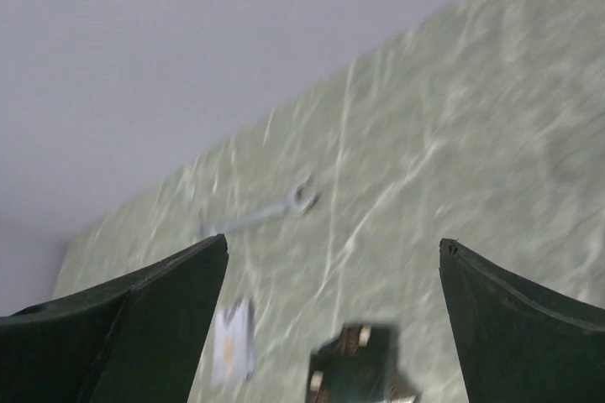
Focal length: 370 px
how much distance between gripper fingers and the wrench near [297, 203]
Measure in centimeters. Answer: 32.0 centimeters.
